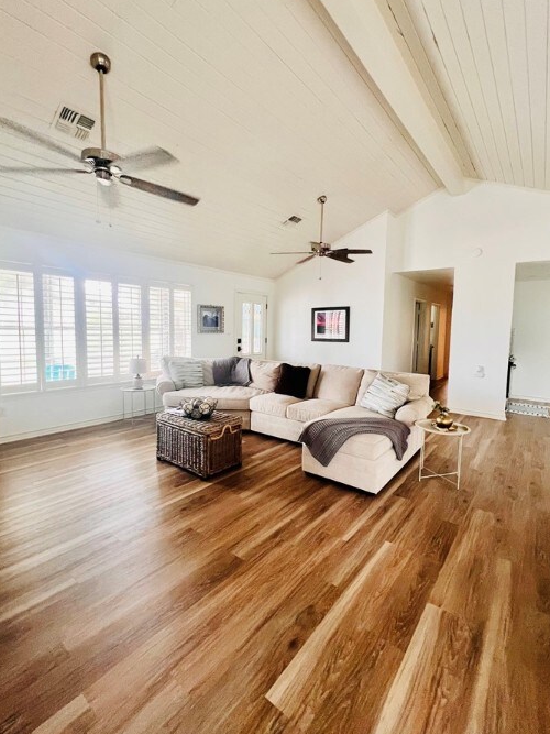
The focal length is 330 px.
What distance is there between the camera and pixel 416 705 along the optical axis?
4.24ft

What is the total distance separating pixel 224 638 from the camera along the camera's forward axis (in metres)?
1.56

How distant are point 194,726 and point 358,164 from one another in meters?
5.06

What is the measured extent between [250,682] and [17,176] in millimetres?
4315

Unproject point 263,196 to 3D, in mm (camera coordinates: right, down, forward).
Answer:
(-159, -2348, 4459)

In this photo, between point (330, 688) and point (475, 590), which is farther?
point (475, 590)

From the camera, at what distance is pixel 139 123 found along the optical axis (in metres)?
2.86

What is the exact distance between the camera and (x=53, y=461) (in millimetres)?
3470

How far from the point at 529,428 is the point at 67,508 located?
5.61m

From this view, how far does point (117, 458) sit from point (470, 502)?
339 centimetres

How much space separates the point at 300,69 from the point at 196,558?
149 inches

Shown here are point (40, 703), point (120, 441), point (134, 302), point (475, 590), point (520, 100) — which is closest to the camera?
point (40, 703)

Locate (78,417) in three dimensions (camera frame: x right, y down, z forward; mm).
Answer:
(-2676, 674, 4577)

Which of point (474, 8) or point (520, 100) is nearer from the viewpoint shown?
point (474, 8)

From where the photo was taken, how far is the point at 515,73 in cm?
232

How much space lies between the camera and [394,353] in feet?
20.5

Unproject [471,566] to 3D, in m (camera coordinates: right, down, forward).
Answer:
(1.18, 1.19, 2.04)

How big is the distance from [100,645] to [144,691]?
332 mm

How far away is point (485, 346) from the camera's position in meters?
5.20

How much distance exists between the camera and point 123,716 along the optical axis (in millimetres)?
1251

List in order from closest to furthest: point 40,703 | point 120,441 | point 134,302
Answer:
point 40,703 < point 120,441 < point 134,302

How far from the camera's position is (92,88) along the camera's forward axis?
8.02ft

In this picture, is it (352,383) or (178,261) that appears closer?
(352,383)
